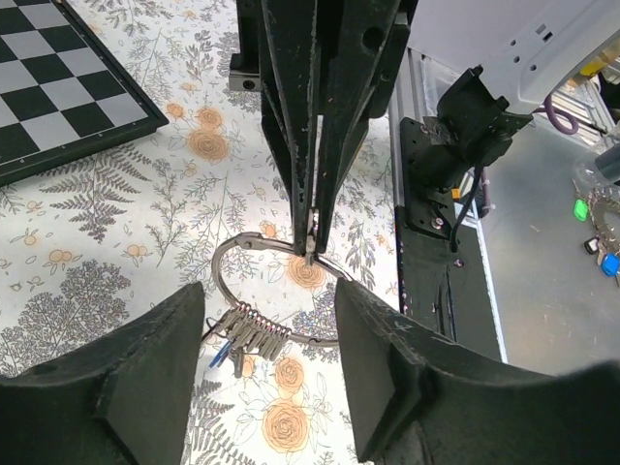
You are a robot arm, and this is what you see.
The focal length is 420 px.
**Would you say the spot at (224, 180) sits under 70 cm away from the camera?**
Yes.

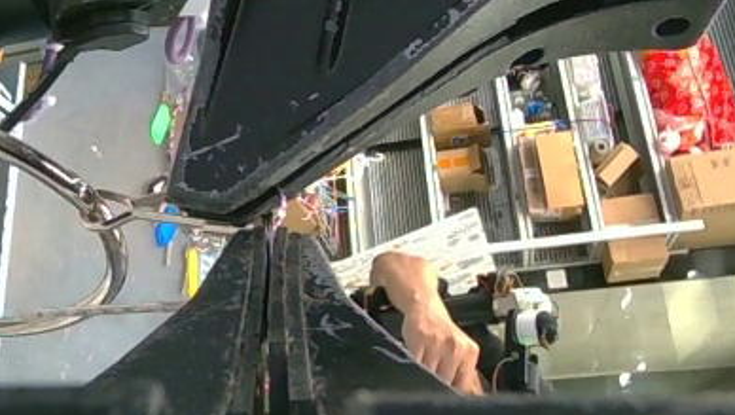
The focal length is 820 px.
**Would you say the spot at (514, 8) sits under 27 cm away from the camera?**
Yes.

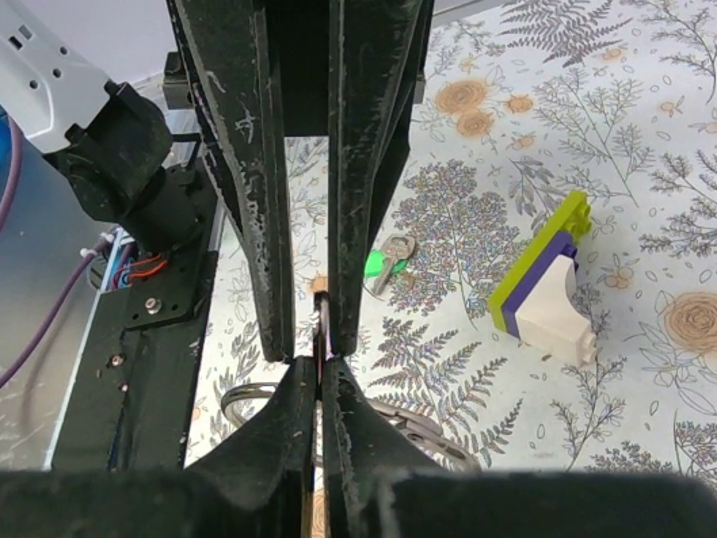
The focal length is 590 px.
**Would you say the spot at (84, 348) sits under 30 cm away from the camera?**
No.

